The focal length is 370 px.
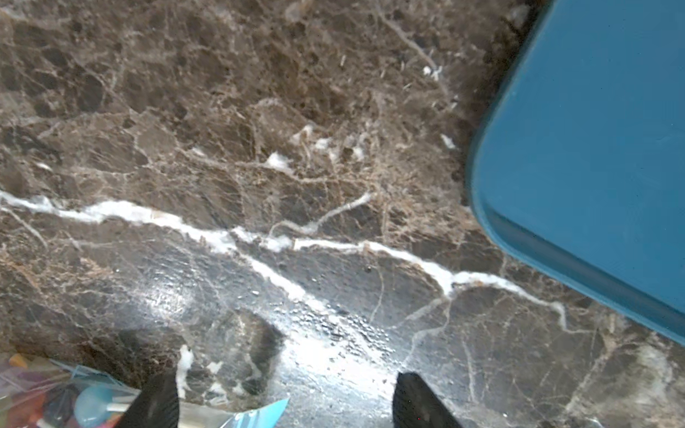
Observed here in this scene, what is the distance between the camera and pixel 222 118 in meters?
0.139

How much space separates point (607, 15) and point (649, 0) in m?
0.016

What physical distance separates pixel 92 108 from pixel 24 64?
0.094 feet

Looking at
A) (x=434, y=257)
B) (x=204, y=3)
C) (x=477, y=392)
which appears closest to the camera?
(x=204, y=3)

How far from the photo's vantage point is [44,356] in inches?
6.05

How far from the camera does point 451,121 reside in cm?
15.5

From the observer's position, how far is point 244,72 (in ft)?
0.444

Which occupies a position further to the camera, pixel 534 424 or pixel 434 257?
pixel 534 424

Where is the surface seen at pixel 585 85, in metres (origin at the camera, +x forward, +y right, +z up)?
(0.156, 0.091, 0.047)

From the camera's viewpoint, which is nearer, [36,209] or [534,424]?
[36,209]

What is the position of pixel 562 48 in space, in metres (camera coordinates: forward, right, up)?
(0.150, 0.080, 0.058)

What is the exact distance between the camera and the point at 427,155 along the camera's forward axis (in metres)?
0.157

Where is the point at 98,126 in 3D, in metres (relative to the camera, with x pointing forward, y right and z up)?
(0.131, -0.096, 0.032)

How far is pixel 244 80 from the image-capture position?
0.136 metres

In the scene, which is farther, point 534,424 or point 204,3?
point 534,424

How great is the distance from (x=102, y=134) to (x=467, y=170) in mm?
146

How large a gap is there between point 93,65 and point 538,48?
6.56 inches

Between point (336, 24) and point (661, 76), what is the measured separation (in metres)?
0.126

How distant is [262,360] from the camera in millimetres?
172

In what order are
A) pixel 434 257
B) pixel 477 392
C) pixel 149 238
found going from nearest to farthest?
pixel 149 238, pixel 434 257, pixel 477 392

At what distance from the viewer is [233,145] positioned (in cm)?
14.3

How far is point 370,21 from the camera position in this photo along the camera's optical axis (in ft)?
0.454

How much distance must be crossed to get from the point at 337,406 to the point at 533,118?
14.5 centimetres
